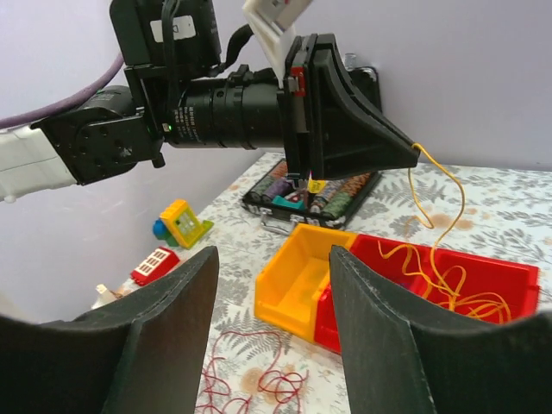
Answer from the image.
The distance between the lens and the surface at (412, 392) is 0.062 m.
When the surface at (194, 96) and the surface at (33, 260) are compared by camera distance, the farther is the surface at (33, 260).
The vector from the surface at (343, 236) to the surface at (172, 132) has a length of 0.368 m.
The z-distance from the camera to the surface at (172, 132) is 0.274 m.
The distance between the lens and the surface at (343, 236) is 0.567 m.
